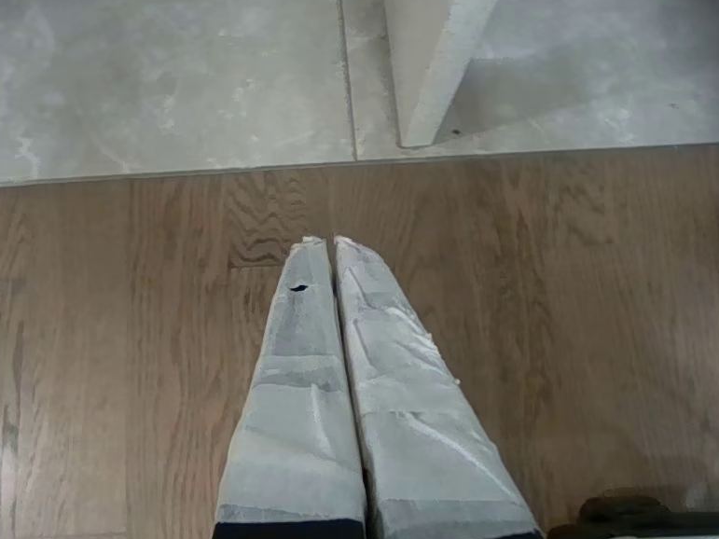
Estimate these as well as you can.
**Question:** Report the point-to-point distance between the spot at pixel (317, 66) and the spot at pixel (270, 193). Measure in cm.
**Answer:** 20.1

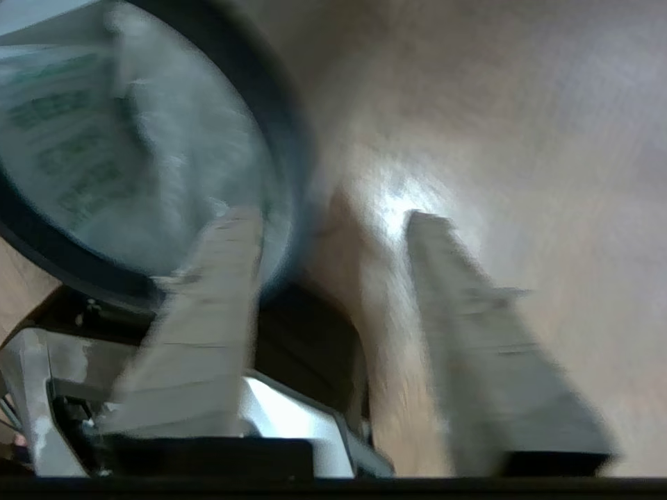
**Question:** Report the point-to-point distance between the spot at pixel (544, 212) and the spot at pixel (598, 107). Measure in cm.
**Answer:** 13.0

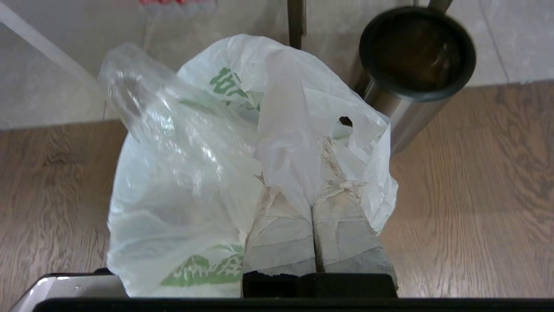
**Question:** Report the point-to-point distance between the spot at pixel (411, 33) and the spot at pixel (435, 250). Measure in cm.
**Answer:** 50.5

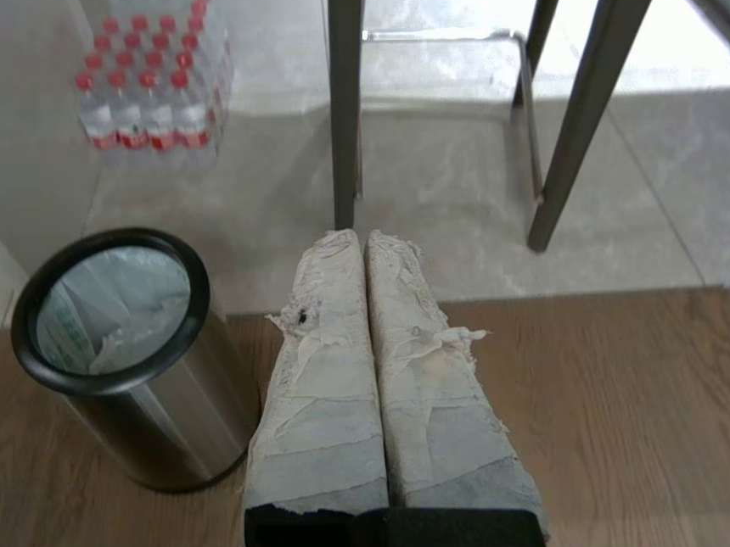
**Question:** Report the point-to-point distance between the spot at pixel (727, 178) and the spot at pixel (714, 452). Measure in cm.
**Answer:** 58.8

